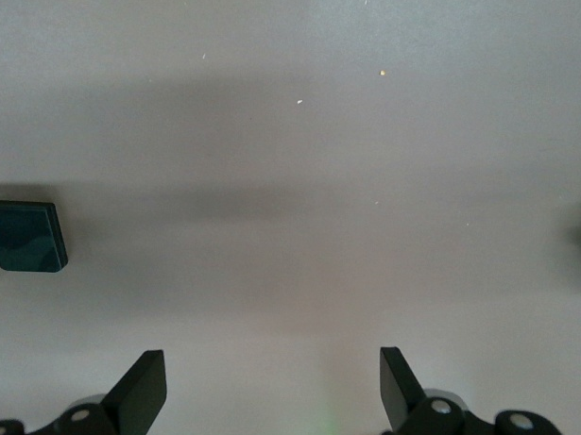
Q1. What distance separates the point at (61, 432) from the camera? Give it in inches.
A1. About 3.8in.

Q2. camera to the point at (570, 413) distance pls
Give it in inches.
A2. About 21.4in.

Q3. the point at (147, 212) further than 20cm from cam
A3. Yep.

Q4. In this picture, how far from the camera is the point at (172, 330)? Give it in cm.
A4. About 48.4cm.

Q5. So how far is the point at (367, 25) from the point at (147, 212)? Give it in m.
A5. About 0.298m.

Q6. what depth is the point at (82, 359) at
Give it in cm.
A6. About 50.8cm.

